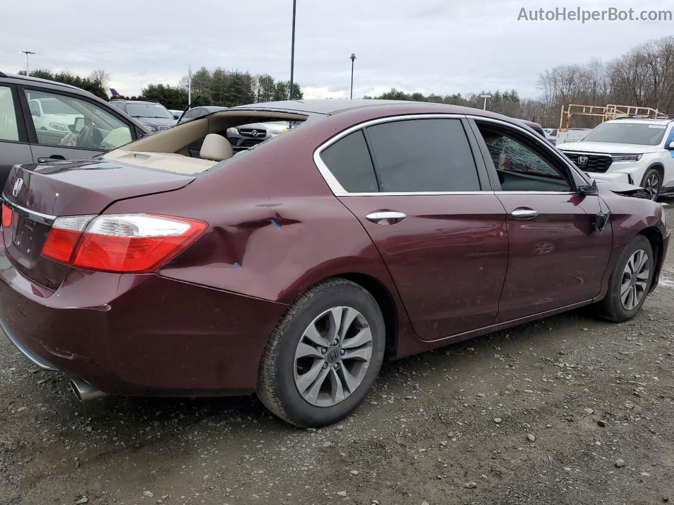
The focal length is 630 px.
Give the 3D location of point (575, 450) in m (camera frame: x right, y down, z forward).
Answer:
(1.09, 0.91, 2.91)

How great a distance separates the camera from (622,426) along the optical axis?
3145 mm

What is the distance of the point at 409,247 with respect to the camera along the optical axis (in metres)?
3.07

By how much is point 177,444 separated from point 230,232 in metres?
1.02

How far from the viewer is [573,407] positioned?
11.0 ft

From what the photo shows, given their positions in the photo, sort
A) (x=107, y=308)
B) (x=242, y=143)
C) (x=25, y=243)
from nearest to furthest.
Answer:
(x=107, y=308)
(x=25, y=243)
(x=242, y=143)

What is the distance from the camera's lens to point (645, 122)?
1258 cm

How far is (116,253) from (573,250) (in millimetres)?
2871

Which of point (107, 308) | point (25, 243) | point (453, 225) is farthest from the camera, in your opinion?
point (453, 225)

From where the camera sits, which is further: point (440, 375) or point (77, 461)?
point (440, 375)

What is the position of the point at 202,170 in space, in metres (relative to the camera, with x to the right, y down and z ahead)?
(-0.60, -0.36, 2.79)

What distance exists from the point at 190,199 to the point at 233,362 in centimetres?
69

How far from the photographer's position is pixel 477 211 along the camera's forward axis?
3.41 meters

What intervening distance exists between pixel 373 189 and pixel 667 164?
10664 mm

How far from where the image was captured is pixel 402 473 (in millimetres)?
2651

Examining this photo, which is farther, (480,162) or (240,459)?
(480,162)

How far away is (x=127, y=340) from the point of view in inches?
92.9

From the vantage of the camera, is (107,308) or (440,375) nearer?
(107,308)

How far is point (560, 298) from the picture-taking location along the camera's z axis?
4.09 meters

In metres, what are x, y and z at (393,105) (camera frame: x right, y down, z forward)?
(0.30, -0.79, 3.41)

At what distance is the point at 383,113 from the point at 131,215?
1468mm

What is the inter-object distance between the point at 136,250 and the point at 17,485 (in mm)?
1046

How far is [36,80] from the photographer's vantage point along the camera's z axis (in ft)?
18.7
